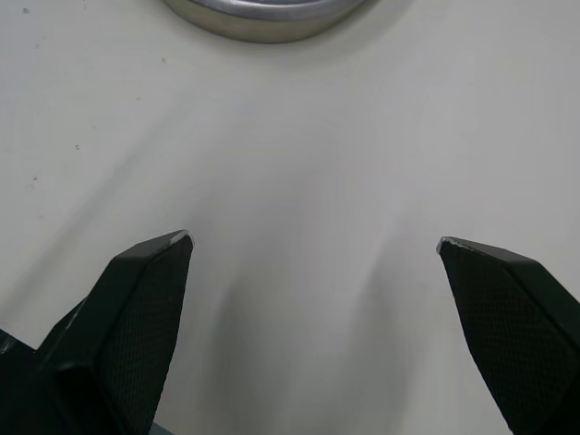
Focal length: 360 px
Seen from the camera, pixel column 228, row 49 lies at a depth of 15.9 centimetres.
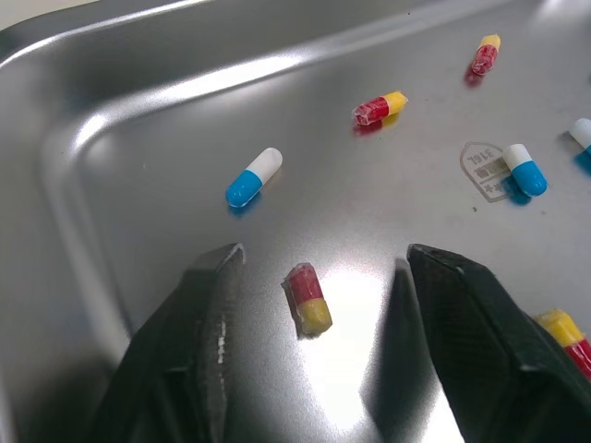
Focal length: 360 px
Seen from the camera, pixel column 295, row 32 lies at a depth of 14.0 centimetres.
